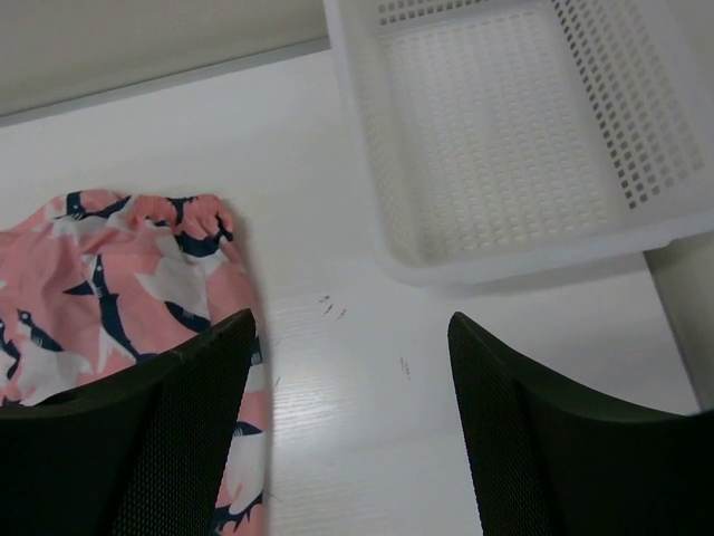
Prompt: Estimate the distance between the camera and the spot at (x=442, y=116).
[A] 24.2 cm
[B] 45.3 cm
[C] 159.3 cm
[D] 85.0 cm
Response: B

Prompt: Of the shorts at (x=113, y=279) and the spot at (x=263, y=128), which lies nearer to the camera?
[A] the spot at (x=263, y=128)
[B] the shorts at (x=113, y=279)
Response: B

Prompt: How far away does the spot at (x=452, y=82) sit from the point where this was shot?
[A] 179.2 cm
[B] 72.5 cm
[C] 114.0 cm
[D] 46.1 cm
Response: D

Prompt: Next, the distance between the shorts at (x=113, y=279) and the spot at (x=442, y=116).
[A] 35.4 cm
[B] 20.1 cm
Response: A

